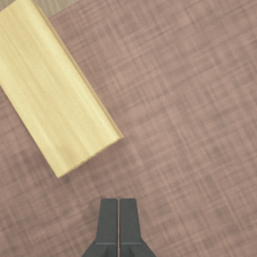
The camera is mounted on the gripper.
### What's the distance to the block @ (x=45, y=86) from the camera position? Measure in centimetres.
14.2 cm

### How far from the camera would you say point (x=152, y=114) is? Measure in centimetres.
16.0 cm

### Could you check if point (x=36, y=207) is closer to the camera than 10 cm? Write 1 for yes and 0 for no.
0

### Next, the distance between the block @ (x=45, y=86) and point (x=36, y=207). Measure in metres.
0.076 m

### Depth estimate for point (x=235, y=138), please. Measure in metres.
0.156 m

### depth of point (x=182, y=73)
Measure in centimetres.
15.9 cm

